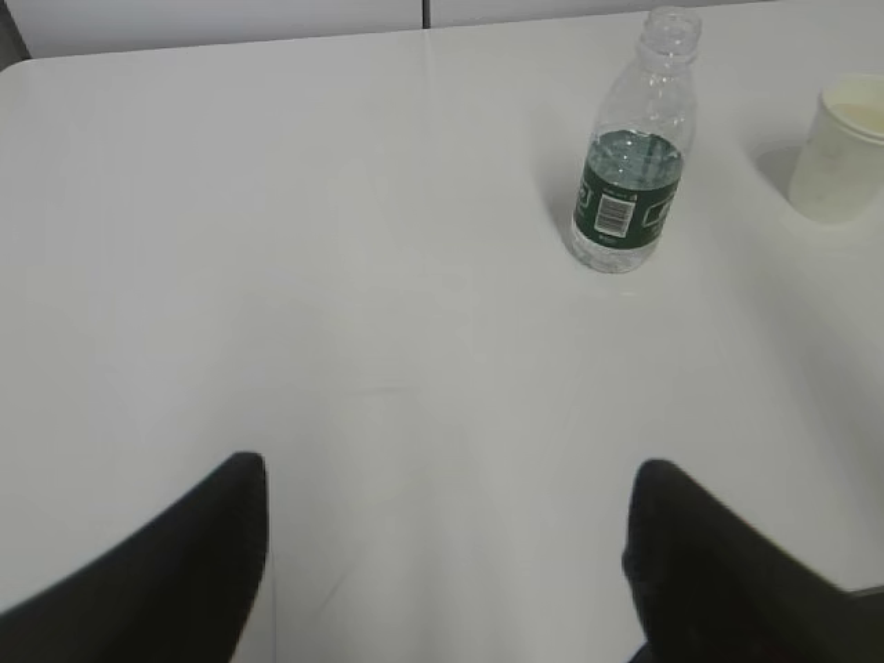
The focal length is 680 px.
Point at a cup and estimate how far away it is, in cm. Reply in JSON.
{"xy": [841, 145], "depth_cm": 44.9}
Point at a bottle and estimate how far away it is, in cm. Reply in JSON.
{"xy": [631, 158], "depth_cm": 39.3}
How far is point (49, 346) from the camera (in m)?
0.435
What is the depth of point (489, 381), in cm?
40.9
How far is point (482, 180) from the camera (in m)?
0.530
